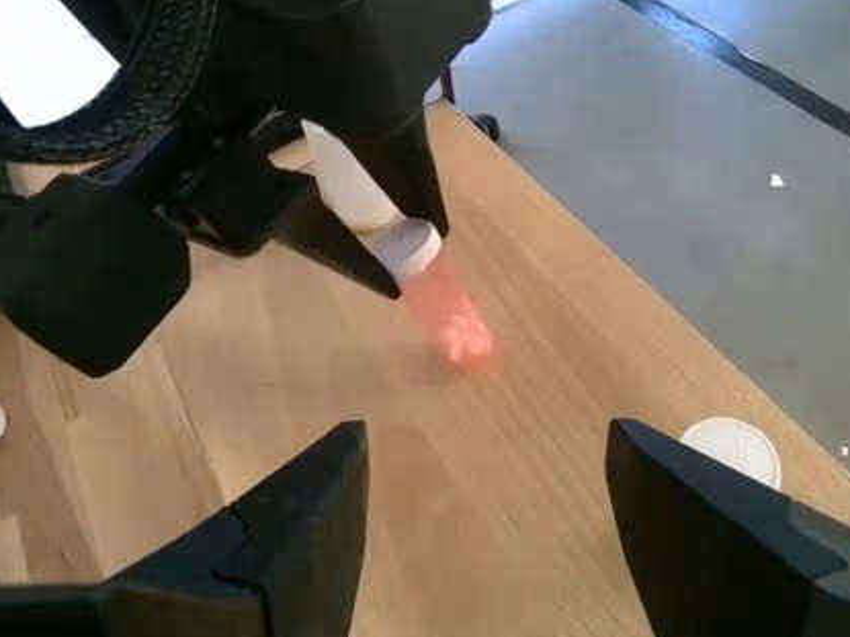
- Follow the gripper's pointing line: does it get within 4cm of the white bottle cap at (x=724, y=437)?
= No.
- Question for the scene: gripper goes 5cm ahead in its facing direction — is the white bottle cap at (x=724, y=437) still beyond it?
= Yes.
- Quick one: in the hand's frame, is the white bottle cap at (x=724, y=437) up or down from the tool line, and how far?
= Down by 3.5cm.
